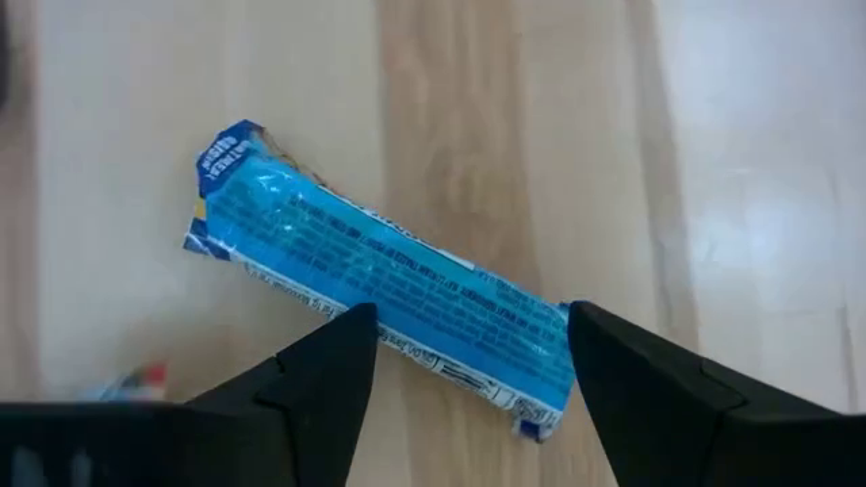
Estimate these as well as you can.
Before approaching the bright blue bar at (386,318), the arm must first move 2.3cm to the left and 0.1cm up.
